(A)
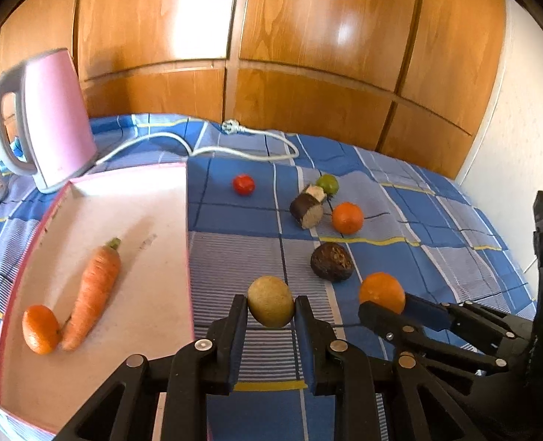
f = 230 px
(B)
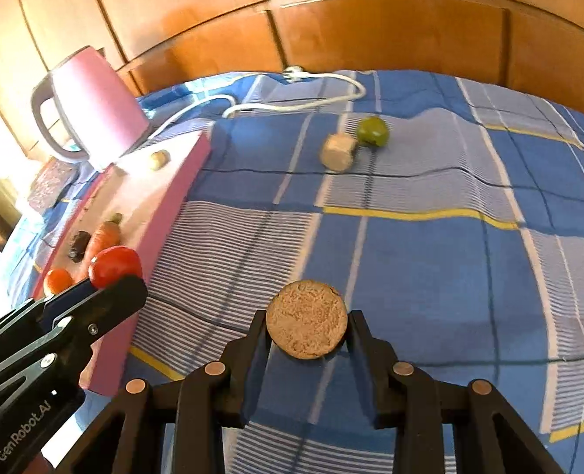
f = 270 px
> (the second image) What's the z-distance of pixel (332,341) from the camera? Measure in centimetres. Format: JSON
{"answer_cm": 9.8}
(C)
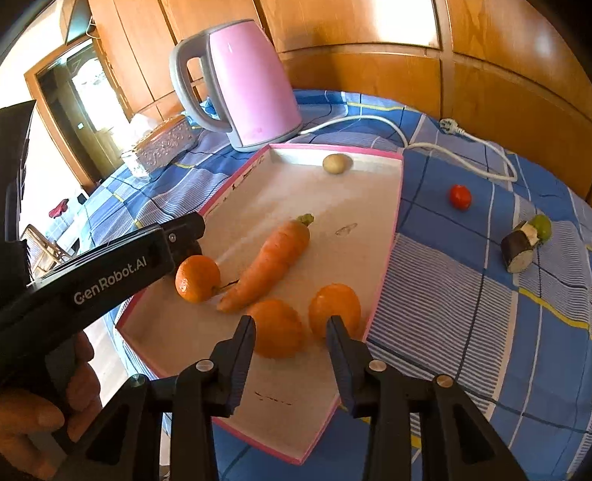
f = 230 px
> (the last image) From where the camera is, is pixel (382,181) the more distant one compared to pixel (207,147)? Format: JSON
{"answer": false}
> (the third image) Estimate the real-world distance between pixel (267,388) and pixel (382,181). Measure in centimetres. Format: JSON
{"answer_cm": 23.9}
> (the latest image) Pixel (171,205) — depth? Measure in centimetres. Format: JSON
{"answer_cm": 32.8}
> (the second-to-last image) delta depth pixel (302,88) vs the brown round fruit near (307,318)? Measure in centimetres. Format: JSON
{"answer_cm": 26.1}
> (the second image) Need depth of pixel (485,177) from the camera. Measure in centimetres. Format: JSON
{"answer_cm": 18.9}
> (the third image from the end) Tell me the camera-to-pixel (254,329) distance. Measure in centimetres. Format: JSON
{"answer_cm": 16.2}
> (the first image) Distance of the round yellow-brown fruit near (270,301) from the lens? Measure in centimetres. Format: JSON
{"answer_cm": 10.9}
